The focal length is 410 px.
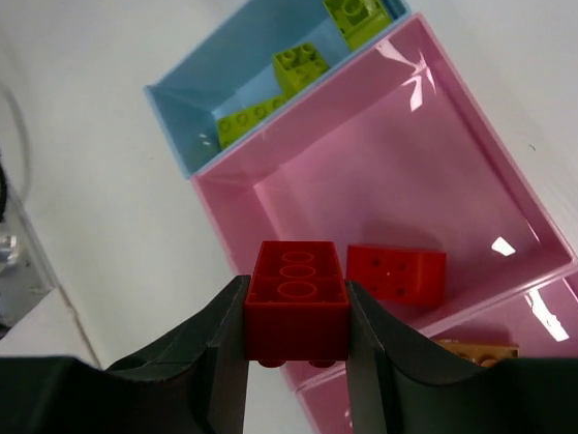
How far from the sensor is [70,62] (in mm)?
422

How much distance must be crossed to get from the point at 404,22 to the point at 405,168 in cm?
9.8

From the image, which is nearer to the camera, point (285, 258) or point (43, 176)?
point (285, 258)

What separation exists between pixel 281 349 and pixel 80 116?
0.386 meters

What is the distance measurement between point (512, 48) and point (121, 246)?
1.174 feet

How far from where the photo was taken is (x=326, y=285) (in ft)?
0.446

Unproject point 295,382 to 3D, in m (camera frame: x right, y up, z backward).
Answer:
(0.004, -0.098, -0.236)

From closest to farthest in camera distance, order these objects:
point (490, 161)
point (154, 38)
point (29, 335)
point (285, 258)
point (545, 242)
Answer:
point (285, 258) < point (545, 242) < point (490, 161) < point (154, 38) < point (29, 335)

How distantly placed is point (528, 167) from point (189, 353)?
250mm

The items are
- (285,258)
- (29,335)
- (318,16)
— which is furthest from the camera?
(29,335)

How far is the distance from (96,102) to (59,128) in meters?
0.057

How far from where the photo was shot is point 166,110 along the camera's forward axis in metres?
0.286

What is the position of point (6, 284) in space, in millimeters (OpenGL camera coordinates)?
(-304, -73, -443)

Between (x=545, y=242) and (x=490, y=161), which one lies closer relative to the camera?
(x=545, y=242)

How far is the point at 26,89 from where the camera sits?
17.71 inches

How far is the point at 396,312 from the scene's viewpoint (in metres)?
0.271

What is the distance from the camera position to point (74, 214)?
1.370 ft

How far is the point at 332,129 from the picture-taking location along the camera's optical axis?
0.983 feet

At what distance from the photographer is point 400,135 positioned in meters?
0.282

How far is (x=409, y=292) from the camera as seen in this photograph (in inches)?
9.45

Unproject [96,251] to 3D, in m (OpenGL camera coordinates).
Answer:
(-0.189, -0.034, -0.405)

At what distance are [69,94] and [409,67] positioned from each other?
0.342 m

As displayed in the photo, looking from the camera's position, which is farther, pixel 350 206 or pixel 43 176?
pixel 43 176
